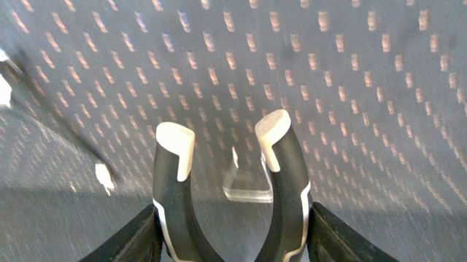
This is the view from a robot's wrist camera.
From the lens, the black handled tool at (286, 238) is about 9cm away.
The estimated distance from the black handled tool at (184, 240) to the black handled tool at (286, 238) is 4cm.
